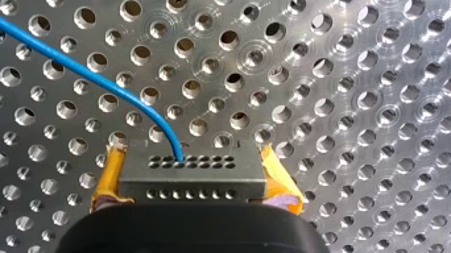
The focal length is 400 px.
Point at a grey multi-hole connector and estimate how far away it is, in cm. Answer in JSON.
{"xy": [219, 175], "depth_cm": 11.1}
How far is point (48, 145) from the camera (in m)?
0.195
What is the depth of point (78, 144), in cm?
19.8
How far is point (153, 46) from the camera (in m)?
0.177
